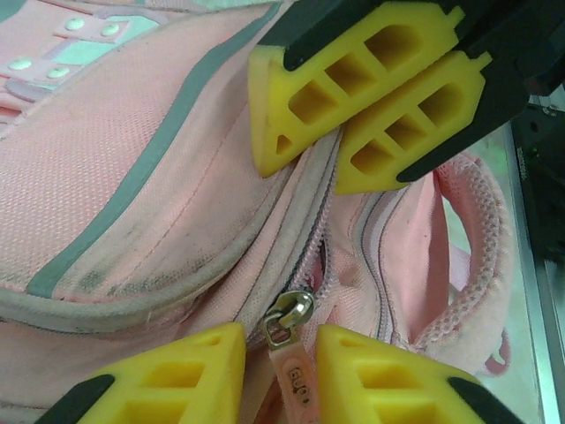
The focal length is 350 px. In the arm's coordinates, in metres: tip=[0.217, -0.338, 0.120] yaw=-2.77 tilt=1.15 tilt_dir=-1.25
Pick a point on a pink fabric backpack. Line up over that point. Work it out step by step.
Pink fabric backpack: pixel (146, 236)
Spot straight below the gripper: (279, 341)
Error right in the picture: about -0.040 m
Error up in the picture: about 0.026 m
Picture right, in the arm's axes = (cos(yaw), sin(yaw)) = (cos(-2.77), sin(-2.77)) = (-0.932, -0.363)
Picture up, in the arm's axes = (-sin(yaw), cos(yaw)) = (0.363, -0.932)
Move = error right * picture right + error up * picture up = -0.040 * (-0.932, -0.363) + 0.026 * (0.363, -0.932) = (0.047, -0.010) m
Goal = tip + move = (0.217, -0.338) + (0.047, -0.010) = (0.264, -0.348) m
Length of the move = sqrt(0.047^2 + (-0.010)^2) = 0.048 m
Lined up already (within 0.02 m)? 0.048 >= 0.02, so no
